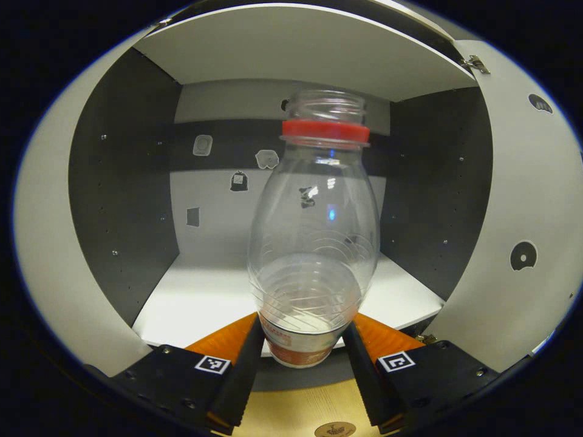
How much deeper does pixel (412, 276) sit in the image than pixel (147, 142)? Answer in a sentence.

It's 9.8 centimeters deeper.

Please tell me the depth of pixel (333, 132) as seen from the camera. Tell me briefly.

6.6 centimeters from the camera.

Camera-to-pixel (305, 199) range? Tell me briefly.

Around 7.4 centimeters.

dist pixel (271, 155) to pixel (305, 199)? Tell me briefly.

Just about 33.8 centimeters.

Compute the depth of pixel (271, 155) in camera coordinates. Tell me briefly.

Approximately 37.8 centimeters.

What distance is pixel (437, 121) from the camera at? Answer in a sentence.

It's about 24.0 centimeters away.

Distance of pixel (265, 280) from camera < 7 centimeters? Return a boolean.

False

